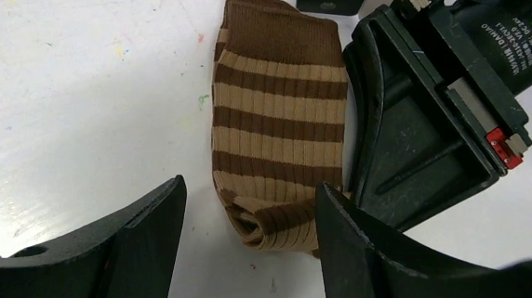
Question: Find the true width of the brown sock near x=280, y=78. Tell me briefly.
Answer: Maybe 77 millimetres.

